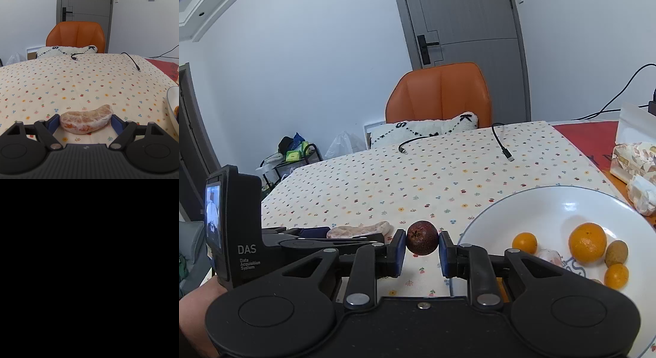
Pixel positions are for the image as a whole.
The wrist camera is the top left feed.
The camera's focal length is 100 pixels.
Operator: At what distance from the camera does the red cloth at 163,66 appear?
A. 24.6 cm
B. 44.2 cm
Robot: B. 44.2 cm
Operator: In this picture, how far from the camera is the orange chair at 76,36?
A. 239.0 cm
B. 76.3 cm
C. 135.0 cm
D. 43.1 cm
Robot: B. 76.3 cm
Operator: What's the z-distance of pixel 92,38 from the camera?
A. 73.6 cm
B. 182.3 cm
C. 115.8 cm
Robot: A. 73.6 cm
